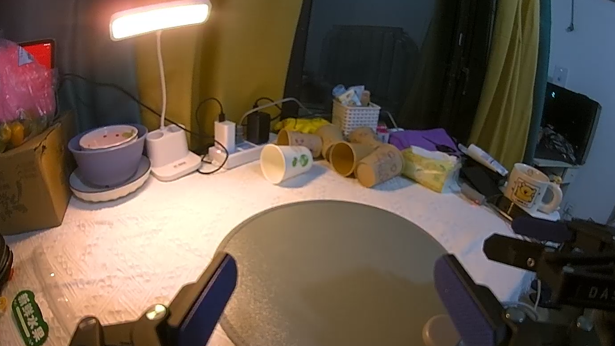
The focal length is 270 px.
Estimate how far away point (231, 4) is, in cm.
42.7
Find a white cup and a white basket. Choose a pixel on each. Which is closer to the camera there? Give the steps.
White cup: at (281, 162), depth ≈ 47.2 cm
White basket: at (348, 118), depth ≈ 65.2 cm
Compare the depths: 47.2 < 65.2
Answer: white cup
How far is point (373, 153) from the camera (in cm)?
53.1
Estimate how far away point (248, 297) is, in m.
0.260
